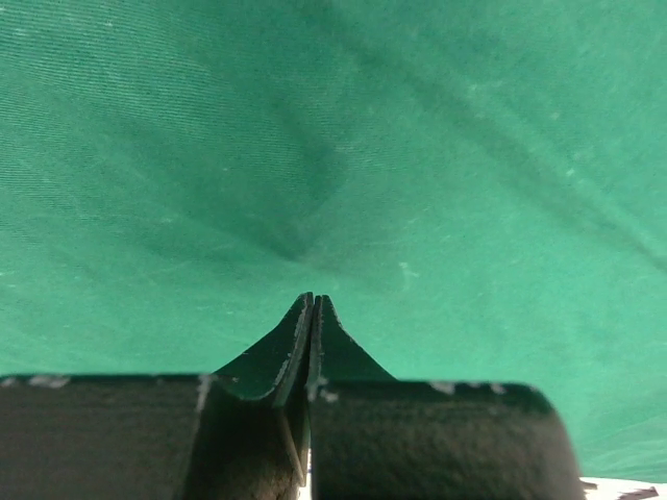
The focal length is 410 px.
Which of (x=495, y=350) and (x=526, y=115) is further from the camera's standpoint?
(x=495, y=350)

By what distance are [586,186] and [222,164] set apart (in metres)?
0.122

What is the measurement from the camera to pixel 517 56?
0.342 feet

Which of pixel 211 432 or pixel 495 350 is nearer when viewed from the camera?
pixel 211 432

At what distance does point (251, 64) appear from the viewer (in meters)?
0.100

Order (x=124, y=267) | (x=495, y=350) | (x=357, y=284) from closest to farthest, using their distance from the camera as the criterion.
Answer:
(x=124, y=267), (x=357, y=284), (x=495, y=350)

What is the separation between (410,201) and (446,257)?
0.122 feet

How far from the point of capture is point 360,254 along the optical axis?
0.159 m

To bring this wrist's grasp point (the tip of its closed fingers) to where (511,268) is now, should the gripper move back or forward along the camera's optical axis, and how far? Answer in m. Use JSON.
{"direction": "forward", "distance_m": 0.025}

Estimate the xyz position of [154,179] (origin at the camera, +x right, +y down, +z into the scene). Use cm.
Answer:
(-5.4, -2.3, 12.4)

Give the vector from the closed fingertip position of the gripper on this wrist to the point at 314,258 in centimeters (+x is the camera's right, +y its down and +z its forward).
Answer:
(-0.2, -1.6, 0.9)

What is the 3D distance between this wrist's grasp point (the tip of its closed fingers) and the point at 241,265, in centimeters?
3.3

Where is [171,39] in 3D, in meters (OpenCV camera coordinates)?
(-0.037, -0.050, 0.094)

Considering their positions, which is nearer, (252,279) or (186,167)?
(186,167)

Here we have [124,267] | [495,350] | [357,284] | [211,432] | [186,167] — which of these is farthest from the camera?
[495,350]

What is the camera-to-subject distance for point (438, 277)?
17.5 cm

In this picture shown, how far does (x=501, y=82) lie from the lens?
0.109 meters

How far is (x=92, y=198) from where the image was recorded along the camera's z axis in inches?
5.02

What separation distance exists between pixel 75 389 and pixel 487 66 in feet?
0.369

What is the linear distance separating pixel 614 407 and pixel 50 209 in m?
0.416

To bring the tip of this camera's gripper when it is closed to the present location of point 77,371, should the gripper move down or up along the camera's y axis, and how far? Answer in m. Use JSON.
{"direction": "down", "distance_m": 0.044}

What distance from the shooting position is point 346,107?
0.366ft

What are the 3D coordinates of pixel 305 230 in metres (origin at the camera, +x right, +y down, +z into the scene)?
(-0.009, -0.009, 0.146)

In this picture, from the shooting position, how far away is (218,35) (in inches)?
3.72

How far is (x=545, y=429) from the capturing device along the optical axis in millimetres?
30

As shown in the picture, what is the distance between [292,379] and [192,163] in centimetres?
7.6

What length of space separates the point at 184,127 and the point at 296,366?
0.072 metres
